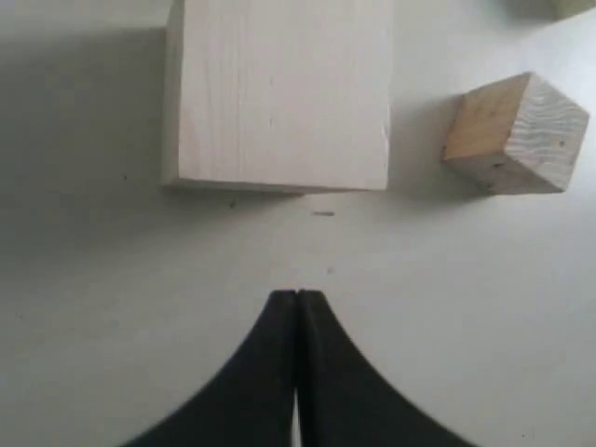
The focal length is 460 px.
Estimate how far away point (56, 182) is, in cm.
20.6
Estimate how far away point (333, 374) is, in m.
0.078
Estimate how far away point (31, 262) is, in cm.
20.2
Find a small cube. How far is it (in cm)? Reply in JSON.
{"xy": [516, 135], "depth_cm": 24.0}
